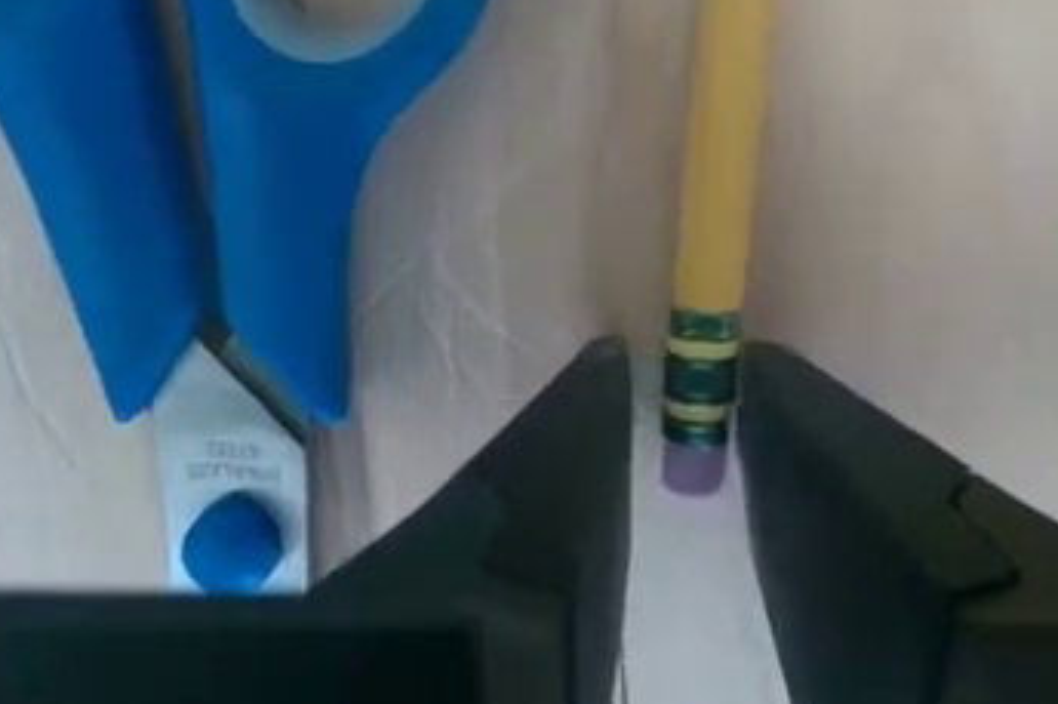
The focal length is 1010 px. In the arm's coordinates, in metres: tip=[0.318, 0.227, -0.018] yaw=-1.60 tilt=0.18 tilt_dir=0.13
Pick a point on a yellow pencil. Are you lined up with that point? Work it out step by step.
Yellow pencil: pixel (727, 38)
Where the gripper would land: (694, 387)
Gap right in the image ≈ 0.002 m
Gap up in the image ≈ 0.037 m
Image right, in the arm's axes = (cos(yaw), sin(yaw)) = (cos(-1.60), sin(-1.60)) = (-0.029, -1.000)
Image up, in the arm's axes = (-sin(yaw), cos(yaw)) = (1.000, -0.029)
Move = gap right * image right + gap up * image up = 0.002 * (-0.029, -1.000) + 0.037 * (1.000, -0.029) = (0.037, -0.003) m
Target = tip + move = (0.318, 0.227) + (0.037, -0.003) = (0.355, 0.224) m
Length of the move = sqrt(0.037^2 + (-0.003)^2) = 0.037 m
Lined up (within 0.02 m)? 0.037 >= 0.02, so no
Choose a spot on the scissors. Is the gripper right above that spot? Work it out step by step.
Scissors: pixel (201, 38)
Where the gripper would land: (694, 387)
Gap right in the image ≈ -0.045 m
Gap up in the image ≈ 0.038 m
Image right, in the arm's axes = (cos(yaw), sin(yaw)) = (cos(-1.60), sin(-1.60)) = (-0.029, -1.000)
Image up, in the arm's axes = (-sin(yaw), cos(yaw)) = (1.000, -0.029)
Move = gap right * image right + gap up * image up = -0.045 * (-0.029, -1.000) + 0.038 * (1.000, -0.029) = (0.039, 0.044) m
Target = tip + move = (0.318, 0.227) + (0.039, 0.044) = (0.357, 0.271) m
Length of the move = sqrt(0.039^2 + 0.044^2) = 0.059 m
Lined up (within 0.02 m)? 0.059 >= 0.02, so no
